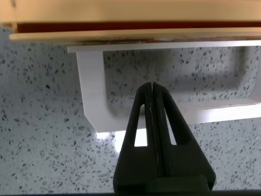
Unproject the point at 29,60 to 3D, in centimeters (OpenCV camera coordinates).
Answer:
(-7.7, -2.9, 13.7)

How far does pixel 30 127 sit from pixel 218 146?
179mm

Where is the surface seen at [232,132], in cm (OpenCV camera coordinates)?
(10.5, 3.5, 17.5)

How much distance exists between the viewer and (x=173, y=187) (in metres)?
0.055

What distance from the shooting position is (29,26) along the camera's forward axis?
0.202ft

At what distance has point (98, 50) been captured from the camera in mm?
97

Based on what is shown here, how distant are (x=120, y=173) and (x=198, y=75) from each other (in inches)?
4.75

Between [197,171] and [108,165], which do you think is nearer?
[197,171]

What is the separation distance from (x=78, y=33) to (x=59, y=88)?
3.57 inches

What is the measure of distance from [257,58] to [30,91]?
7.95 inches

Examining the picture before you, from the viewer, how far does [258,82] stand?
0.424 feet

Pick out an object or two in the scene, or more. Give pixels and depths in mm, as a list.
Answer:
- white loop handle [184, 81]: 156 mm

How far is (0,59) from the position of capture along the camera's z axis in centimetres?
13.4

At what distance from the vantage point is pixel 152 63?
0.148 meters

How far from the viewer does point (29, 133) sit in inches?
5.92

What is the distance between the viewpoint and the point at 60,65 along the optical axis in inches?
5.52

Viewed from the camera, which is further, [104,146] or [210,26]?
[104,146]
